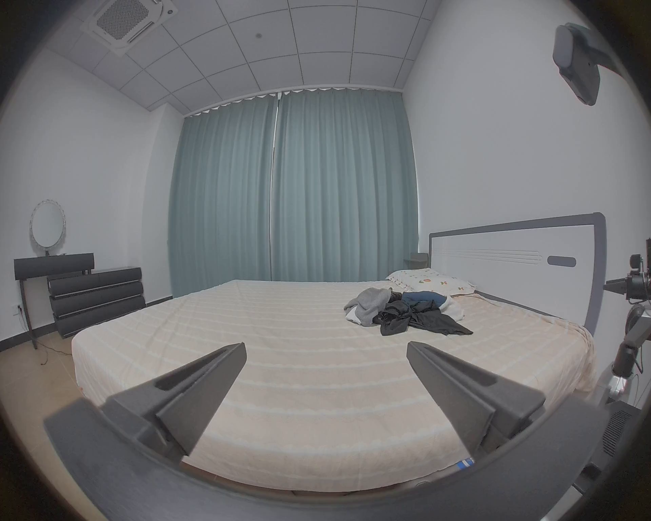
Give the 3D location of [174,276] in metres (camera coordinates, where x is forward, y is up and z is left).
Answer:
(2.051, -0.237, 2.163)

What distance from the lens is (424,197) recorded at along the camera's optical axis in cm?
169.8

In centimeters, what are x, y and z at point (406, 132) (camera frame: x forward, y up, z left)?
(178.7, 160.2, -102.5)

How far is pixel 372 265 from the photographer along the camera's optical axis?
190.3cm

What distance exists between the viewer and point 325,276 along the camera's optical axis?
1.925 metres

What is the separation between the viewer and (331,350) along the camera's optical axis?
1.653 feet

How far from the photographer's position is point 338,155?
184.2 centimetres

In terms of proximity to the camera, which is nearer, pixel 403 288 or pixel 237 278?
pixel 403 288

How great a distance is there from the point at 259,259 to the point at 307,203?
83.8 cm

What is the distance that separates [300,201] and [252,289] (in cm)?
110.8

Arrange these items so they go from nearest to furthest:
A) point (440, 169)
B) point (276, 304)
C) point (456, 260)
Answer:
1. point (276, 304)
2. point (456, 260)
3. point (440, 169)

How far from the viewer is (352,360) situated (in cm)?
45.0

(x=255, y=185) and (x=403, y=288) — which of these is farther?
(x=255, y=185)

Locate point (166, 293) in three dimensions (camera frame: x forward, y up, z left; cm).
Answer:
(200.2, -49.3, 229.7)

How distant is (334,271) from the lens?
1.918m

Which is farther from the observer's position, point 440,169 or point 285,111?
point 285,111

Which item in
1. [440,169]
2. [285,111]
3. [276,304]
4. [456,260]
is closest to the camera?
[276,304]

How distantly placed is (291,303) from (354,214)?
1.280 m

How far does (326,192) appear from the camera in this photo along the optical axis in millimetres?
1873

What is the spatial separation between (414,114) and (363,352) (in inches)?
98.64

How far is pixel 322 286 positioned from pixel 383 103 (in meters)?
2.452

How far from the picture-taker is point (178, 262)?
6.670 feet

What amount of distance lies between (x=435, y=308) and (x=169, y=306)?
4.516 feet
